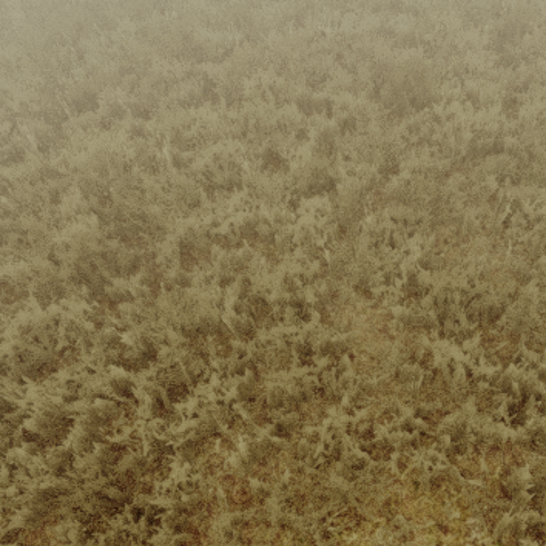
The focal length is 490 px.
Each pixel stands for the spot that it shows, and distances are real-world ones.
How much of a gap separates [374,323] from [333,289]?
58 cm

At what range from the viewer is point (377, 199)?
19.6ft

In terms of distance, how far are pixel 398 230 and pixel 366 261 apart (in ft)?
2.14

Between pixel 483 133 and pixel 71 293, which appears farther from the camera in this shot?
pixel 483 133

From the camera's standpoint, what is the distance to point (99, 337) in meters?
4.87

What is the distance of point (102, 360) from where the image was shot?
486 centimetres

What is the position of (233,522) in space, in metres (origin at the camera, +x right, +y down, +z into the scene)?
(-0.30, 1.96, 3.70)

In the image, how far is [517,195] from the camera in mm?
5125

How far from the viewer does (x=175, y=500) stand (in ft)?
12.0

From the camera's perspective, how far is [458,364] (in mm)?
3768

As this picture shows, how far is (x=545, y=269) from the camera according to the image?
429cm

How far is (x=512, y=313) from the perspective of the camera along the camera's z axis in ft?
13.6

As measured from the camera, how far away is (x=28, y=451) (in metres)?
4.44

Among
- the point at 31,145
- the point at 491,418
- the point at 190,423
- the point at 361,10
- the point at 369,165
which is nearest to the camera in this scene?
the point at 491,418

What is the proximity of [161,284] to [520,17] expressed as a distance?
20.3ft

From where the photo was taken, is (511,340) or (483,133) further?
(483,133)

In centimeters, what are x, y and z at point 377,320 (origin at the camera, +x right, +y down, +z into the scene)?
(106, 49, 482)

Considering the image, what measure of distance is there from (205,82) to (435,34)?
346 centimetres

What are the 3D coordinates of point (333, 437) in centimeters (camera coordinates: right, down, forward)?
(54, 144, 409)

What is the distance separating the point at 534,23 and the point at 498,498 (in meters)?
6.60

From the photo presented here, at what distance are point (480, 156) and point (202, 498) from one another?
506cm

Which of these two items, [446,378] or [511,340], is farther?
[511,340]

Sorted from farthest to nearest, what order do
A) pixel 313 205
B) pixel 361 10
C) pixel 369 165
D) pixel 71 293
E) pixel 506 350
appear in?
pixel 361 10
pixel 369 165
pixel 313 205
pixel 71 293
pixel 506 350
